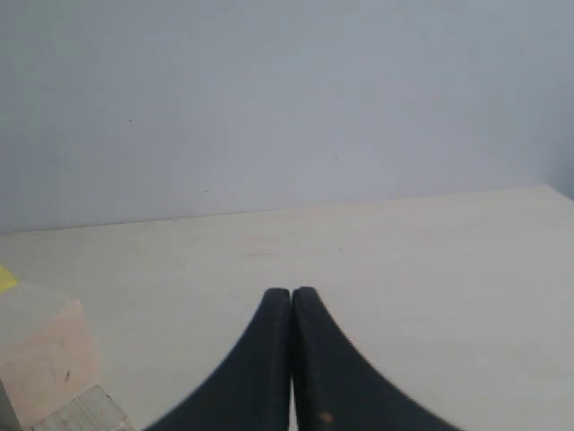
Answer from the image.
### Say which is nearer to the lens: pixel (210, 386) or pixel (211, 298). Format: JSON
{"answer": "pixel (210, 386)"}

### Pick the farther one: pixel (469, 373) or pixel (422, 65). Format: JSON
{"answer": "pixel (422, 65)"}

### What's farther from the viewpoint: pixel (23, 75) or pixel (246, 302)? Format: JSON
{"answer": "pixel (23, 75)"}

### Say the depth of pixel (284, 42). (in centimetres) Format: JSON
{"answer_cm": 57.3}

